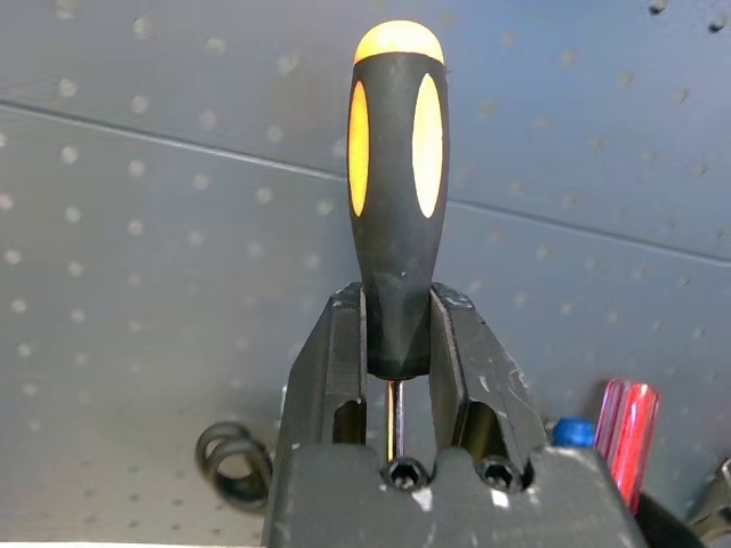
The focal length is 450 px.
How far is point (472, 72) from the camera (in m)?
0.163
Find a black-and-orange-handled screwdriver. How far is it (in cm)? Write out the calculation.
Position in the image: (400, 117)
Edge pixels: (355, 240), (439, 240)
Size in pixels = 439 - 355 = 84 px
True size ~ 2.1 cm
Depth = focal length * true size / size in pixels = 450 * 2.1 / 84 = 11.2 cm
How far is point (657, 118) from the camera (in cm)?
17.5
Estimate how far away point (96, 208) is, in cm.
17.6
